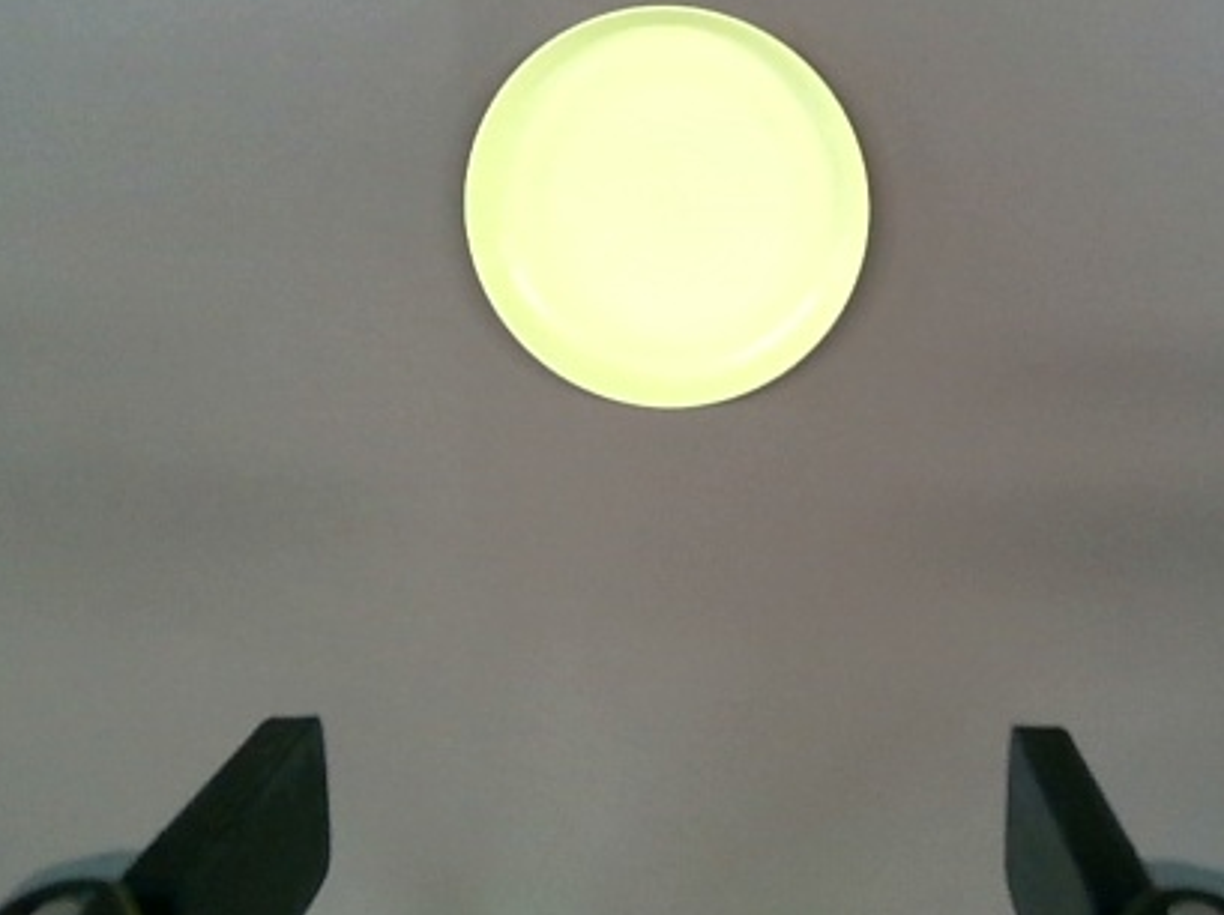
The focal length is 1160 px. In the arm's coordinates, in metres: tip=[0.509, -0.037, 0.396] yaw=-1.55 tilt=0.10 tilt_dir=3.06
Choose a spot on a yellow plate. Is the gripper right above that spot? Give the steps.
Yellow plate: pixel (665, 207)
Going straight down, the gripper lands at: (732, 283)
Offset right in the picture ≈ -0.031 m
Offset up in the picture ≈ 0.037 m
Picture right, in the arm's axes = (cos(yaw), sin(yaw)) = (cos(-1.55), sin(-1.55)) = (0.021, -1.000)
Picture up, in the arm's axes = (-sin(yaw), cos(yaw)) = (1.000, 0.021)
Move = offset right × picture right + offset up × picture up = -0.031 × (0.021, -1.000) + 0.037 × (1.000, 0.021) = (0.036, 0.032) m
Goal = tip + move = (0.509, -0.037) + (0.036, 0.032) = (0.545, -0.005) m
Distance to move = √(0.036² + 0.032²) = 0.048 m
Lined up (within 0.02 m)? 0.048 ≥ 0.02, so no
